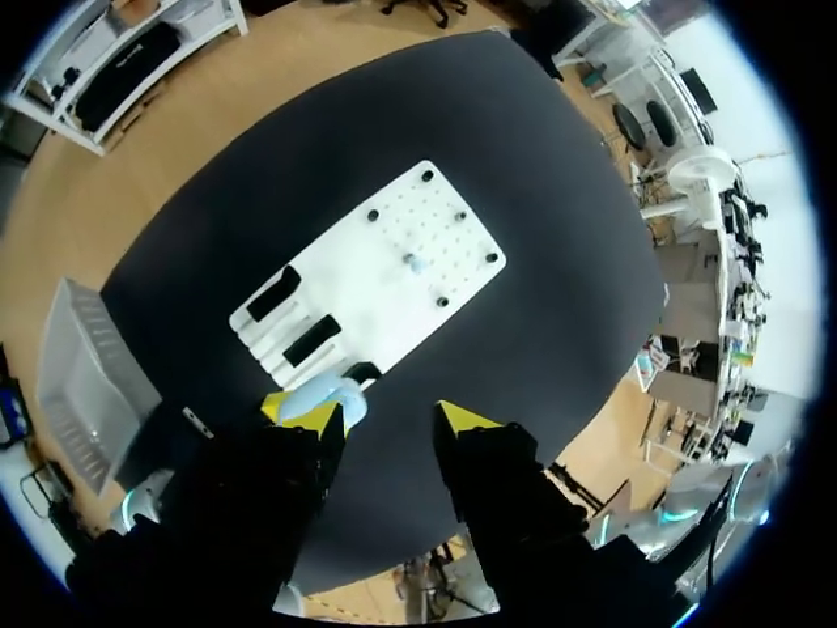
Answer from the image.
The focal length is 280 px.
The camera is 300 mm above the table.
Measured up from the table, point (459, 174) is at 0 mm.
